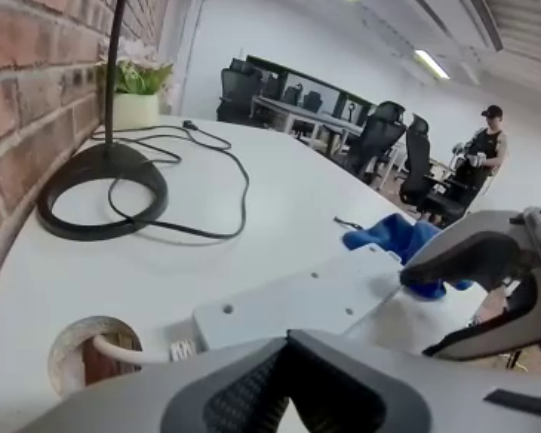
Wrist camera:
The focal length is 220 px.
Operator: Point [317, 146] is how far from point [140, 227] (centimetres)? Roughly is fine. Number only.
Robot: 357
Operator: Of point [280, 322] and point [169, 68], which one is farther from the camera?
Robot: point [169, 68]
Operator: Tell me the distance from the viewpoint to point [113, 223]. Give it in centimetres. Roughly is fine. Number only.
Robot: 18
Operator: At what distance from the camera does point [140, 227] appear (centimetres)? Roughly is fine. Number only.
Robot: 20
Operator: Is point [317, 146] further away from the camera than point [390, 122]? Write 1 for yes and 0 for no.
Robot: 1
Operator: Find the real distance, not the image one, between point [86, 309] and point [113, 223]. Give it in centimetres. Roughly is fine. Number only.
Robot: 8
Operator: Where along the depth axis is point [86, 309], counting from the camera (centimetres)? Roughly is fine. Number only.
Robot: 12
